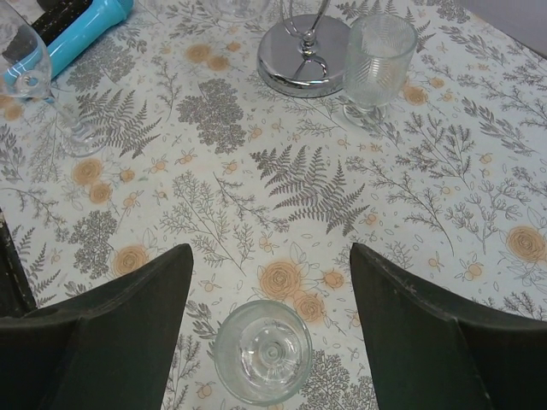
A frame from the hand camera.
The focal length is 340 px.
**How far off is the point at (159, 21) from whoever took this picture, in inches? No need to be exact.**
Approximately 21 in.

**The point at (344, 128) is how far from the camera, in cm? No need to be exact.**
Approximately 43 cm.

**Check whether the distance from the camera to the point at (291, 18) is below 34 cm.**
No.

